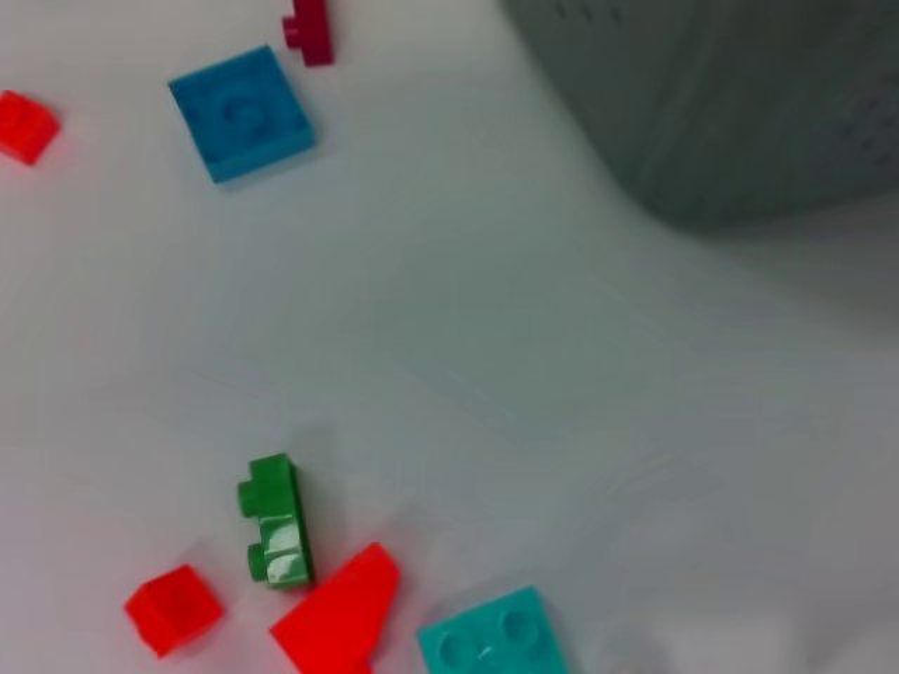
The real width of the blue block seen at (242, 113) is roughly 1.3 in.
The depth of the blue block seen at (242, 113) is 9.8 in.
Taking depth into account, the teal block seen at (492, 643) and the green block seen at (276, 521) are 2.3 in apart.
